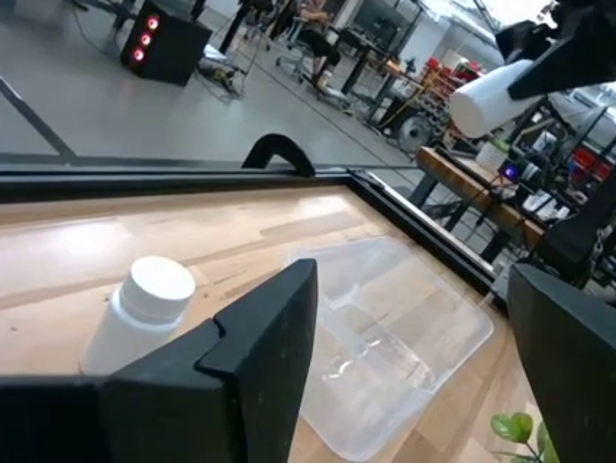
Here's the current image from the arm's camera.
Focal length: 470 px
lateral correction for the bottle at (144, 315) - Left.
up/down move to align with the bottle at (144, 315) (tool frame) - Down: 3.3 inches.
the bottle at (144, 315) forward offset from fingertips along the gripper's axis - 4.6 inches.
